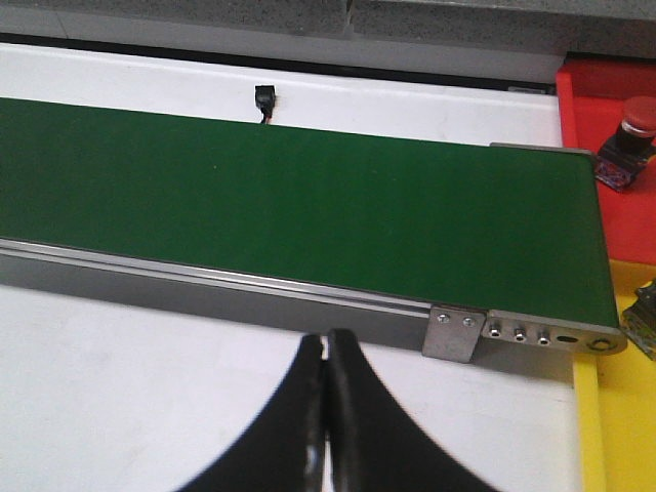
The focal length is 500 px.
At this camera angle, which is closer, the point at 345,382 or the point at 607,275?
the point at 345,382

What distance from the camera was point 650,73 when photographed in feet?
1.625

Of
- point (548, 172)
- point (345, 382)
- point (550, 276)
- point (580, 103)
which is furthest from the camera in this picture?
point (580, 103)

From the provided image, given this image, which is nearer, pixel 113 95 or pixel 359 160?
pixel 359 160

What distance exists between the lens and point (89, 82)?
0.593 meters

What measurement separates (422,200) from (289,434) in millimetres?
307

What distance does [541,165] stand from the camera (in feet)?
1.249

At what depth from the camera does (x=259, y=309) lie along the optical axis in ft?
1.284

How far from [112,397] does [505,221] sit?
30.2 centimetres

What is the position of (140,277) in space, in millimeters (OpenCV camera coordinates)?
(-130, 31, 358)

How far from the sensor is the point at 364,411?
3.13 inches

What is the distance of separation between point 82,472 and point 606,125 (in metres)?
0.535

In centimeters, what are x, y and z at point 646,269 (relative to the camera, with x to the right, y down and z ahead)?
(23.3, 2.5, 37.0)

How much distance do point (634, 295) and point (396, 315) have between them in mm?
195

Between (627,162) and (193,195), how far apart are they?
35.5 cm

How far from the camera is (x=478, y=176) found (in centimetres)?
37.7

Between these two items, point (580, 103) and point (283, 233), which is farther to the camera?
point (580, 103)

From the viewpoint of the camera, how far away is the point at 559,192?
36.4 centimetres

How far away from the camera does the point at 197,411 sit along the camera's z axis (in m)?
0.350

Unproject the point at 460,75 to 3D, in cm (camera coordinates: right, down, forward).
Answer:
(14.7, -17.2, 55.0)

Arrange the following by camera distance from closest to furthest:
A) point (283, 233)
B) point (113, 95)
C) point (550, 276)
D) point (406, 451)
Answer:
point (406, 451)
point (550, 276)
point (283, 233)
point (113, 95)

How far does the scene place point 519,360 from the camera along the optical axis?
0.361 m

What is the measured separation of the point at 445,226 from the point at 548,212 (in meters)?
0.073
